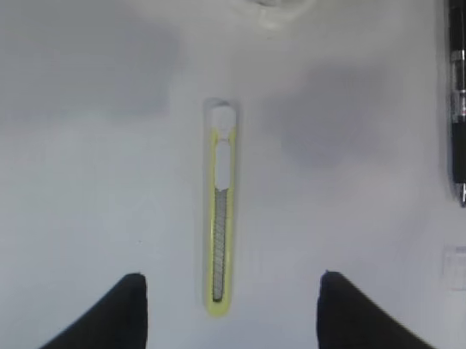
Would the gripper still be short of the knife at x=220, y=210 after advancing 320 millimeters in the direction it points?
no

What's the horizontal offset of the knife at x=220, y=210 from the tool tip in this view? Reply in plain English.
Maybe 6 millimeters left.

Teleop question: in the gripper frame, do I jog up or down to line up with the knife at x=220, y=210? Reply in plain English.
It's down in the gripper's frame.

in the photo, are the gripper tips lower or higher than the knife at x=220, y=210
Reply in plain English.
In the photo, the gripper tips appear lower than the knife at x=220, y=210.

